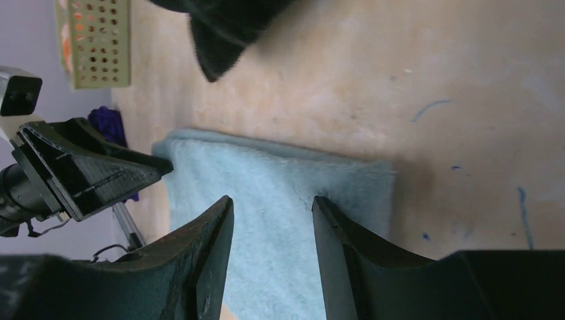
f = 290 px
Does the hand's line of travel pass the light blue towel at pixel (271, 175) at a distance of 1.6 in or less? Yes.
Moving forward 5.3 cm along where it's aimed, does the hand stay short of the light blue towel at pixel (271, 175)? No.
